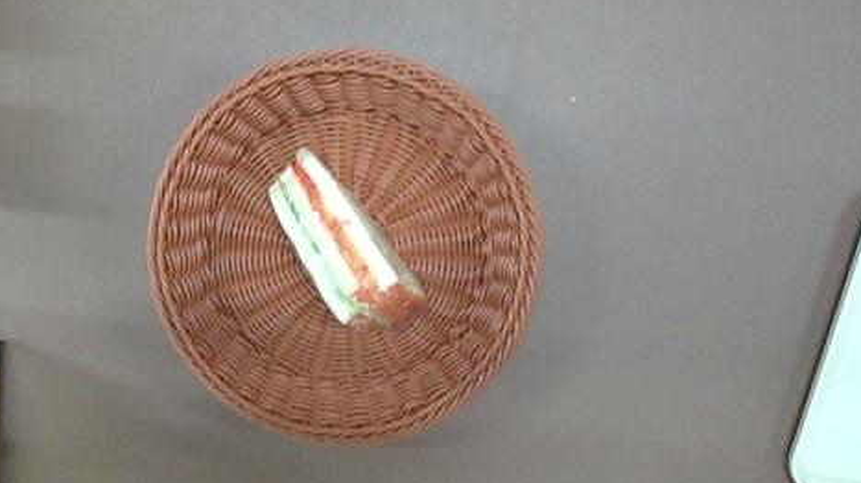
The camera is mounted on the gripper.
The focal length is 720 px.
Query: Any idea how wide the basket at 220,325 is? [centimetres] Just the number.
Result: 29.1
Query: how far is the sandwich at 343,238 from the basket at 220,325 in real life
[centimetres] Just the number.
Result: 15.3
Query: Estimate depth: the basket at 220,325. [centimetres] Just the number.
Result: 58.1
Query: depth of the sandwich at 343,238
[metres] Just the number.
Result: 0.480
